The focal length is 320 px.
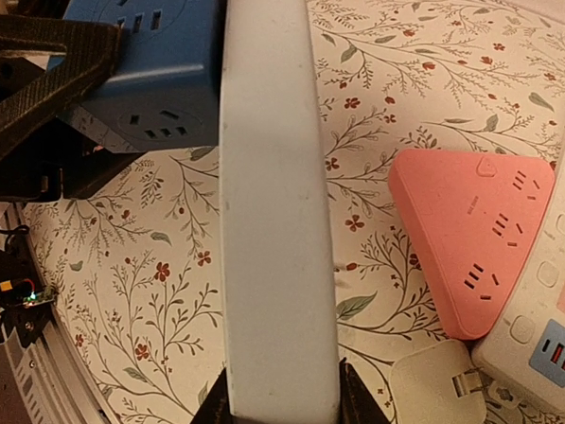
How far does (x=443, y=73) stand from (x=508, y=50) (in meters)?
0.11

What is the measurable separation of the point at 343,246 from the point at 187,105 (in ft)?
0.60

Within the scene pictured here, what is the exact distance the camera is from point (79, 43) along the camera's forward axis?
0.234 ft

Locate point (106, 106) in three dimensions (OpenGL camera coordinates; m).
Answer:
(-0.054, 0.032, -0.085)

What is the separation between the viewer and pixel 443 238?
18.4 centimetres

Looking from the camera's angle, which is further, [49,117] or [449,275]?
[449,275]

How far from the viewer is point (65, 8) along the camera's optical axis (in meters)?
0.12

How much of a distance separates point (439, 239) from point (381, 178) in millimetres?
92

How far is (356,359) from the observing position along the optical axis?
0.665 ft

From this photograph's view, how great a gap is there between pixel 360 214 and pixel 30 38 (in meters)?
0.24

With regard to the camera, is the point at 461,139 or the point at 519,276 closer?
the point at 519,276

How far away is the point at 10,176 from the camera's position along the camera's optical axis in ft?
0.33

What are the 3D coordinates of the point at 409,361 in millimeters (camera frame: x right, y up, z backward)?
(80, -94, -177)

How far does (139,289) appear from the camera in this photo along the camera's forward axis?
28.2cm

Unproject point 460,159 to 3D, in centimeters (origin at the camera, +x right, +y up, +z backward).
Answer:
(12.5, 3.7, -20.1)

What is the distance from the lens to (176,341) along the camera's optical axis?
0.25 m

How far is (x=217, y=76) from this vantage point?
8.3 centimetres

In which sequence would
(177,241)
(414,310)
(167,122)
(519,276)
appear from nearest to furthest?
(167,122)
(519,276)
(414,310)
(177,241)

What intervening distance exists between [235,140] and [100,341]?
29.0cm

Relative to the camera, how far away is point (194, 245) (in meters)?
0.29

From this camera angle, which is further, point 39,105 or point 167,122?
point 167,122

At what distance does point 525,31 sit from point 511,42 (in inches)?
1.79

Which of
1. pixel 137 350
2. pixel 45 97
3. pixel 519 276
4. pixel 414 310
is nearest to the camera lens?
pixel 45 97
